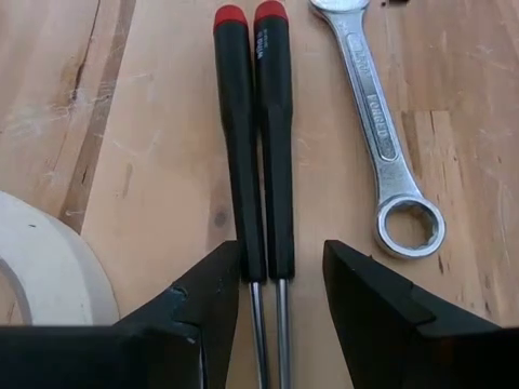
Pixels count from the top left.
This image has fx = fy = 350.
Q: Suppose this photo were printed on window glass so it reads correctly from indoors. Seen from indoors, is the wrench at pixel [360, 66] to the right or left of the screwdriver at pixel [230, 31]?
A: right
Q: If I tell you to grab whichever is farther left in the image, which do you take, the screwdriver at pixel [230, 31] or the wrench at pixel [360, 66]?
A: the screwdriver
